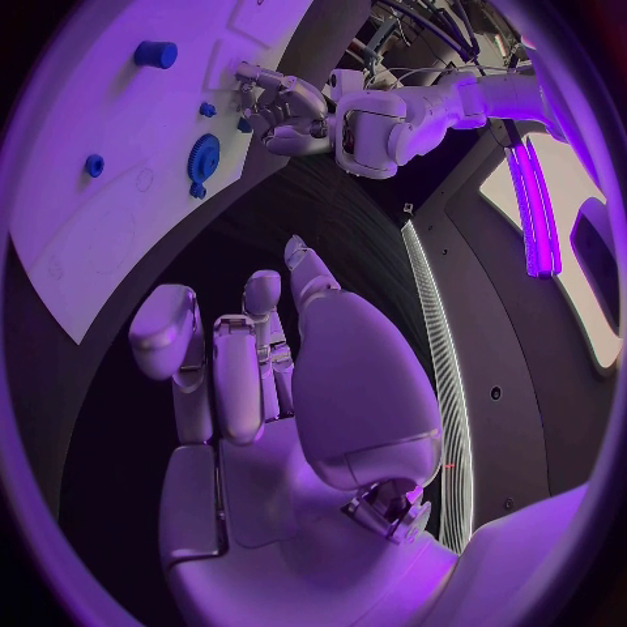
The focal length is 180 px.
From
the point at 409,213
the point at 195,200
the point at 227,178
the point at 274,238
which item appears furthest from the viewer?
the point at 409,213

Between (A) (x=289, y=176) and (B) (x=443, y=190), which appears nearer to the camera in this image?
(A) (x=289, y=176)

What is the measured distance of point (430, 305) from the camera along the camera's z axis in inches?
63.52

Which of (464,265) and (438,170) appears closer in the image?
(464,265)

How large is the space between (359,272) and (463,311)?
105.5cm

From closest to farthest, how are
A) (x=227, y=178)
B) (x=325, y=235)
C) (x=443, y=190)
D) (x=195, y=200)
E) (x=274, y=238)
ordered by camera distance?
(x=195, y=200)
(x=227, y=178)
(x=274, y=238)
(x=325, y=235)
(x=443, y=190)

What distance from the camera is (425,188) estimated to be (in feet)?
7.489

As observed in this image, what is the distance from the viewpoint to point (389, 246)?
1933 millimetres

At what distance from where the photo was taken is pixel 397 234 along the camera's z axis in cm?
242.3

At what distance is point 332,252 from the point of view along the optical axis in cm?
118.5

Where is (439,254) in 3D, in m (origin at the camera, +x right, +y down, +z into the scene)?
(1.613, -0.585, 1.762)

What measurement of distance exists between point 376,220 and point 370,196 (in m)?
0.692

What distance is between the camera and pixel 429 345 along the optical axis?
4.672 feet

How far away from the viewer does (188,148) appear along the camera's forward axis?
15.6 centimetres

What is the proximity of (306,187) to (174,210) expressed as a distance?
4.940ft

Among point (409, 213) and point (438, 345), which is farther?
point (409, 213)

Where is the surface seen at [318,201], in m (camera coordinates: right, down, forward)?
(0.085, -0.792, 1.437)

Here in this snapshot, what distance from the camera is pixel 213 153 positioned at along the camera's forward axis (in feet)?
0.618

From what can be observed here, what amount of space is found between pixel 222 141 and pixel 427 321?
1.929 meters

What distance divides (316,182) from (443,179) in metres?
2.318

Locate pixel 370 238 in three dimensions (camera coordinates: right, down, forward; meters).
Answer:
(0.635, -0.618, 1.678)

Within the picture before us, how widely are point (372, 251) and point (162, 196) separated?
5.414 feet

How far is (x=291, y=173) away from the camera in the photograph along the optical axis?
1452mm
